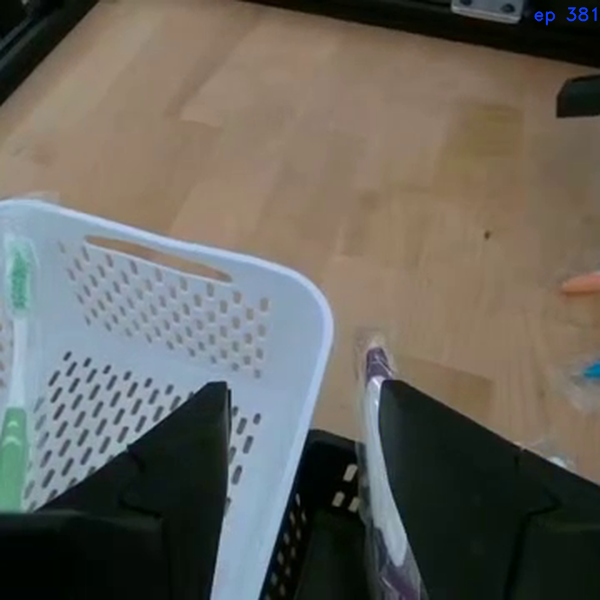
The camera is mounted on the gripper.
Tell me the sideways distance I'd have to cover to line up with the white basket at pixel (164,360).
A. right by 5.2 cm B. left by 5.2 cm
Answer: B. left by 5.2 cm
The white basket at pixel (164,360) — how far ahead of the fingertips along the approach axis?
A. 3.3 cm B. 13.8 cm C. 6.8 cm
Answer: B. 13.8 cm
